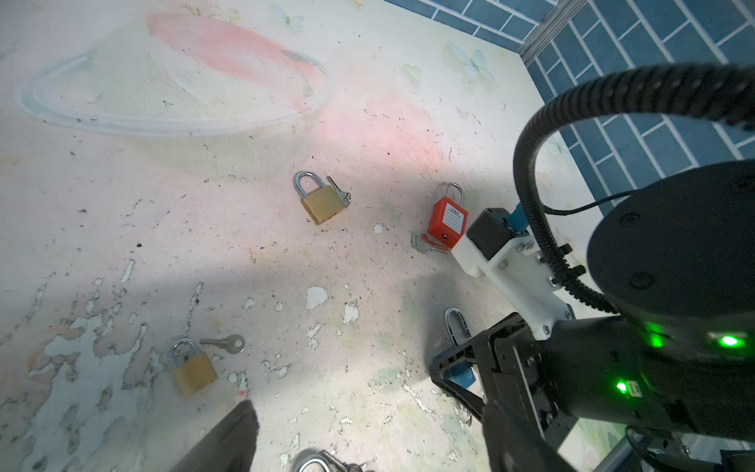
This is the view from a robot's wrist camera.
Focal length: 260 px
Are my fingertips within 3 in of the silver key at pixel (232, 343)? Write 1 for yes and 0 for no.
0
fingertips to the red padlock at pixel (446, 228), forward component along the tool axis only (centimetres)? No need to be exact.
23
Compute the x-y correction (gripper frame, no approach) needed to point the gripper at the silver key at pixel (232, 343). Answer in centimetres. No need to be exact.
left: 10, then down: 5
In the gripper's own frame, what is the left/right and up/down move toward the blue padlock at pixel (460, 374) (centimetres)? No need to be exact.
right: 9, then down: 11
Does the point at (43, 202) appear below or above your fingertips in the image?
above
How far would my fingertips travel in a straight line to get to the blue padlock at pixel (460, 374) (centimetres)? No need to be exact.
18
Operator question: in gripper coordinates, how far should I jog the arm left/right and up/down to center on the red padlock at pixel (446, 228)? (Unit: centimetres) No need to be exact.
right: 10, then down: 2
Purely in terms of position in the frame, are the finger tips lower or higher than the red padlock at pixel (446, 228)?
lower
